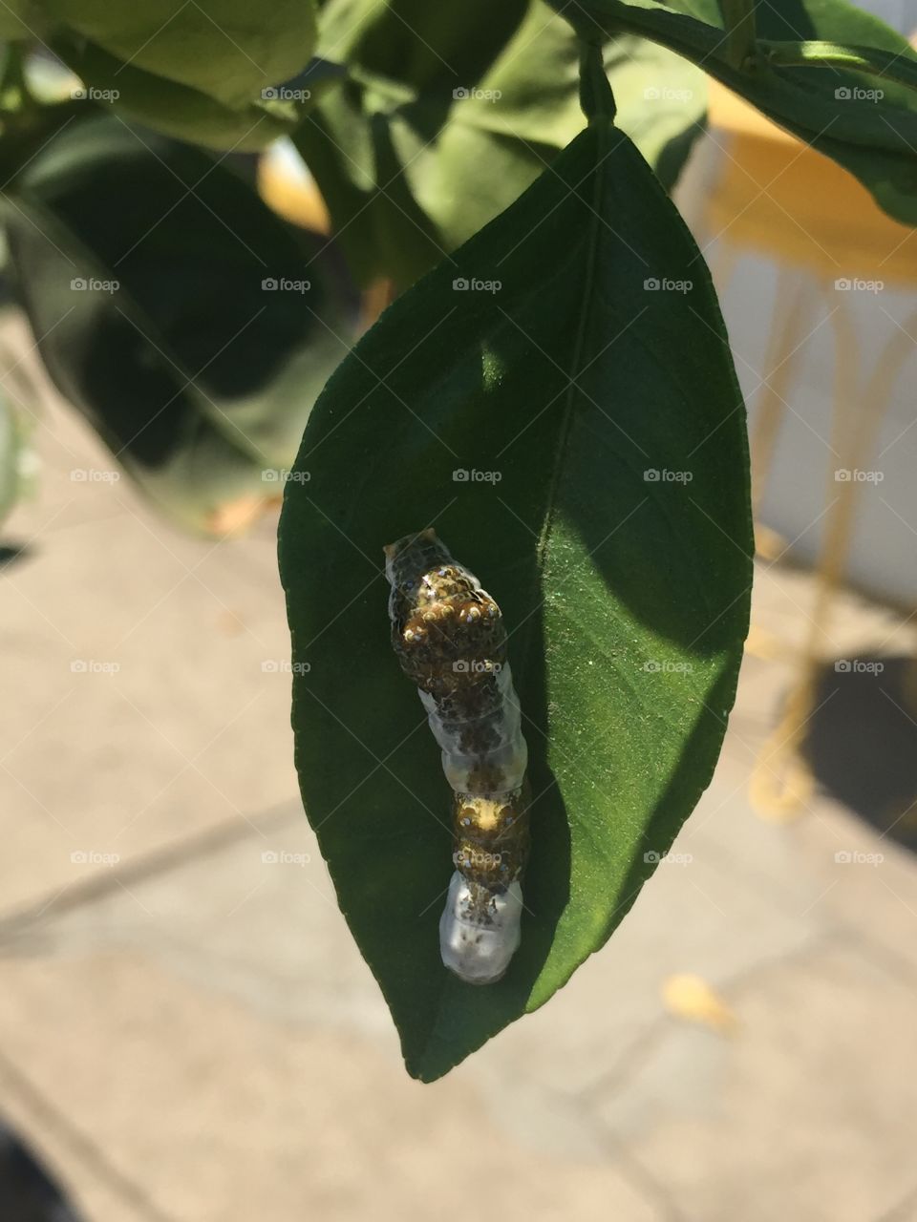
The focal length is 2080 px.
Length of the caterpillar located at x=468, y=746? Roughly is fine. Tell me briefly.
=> 4 centimeters or so.
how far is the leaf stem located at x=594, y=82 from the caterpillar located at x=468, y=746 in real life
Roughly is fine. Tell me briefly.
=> Estimated: 7 centimeters.
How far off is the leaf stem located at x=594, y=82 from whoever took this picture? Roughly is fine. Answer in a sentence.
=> It's about 20 centimeters away.
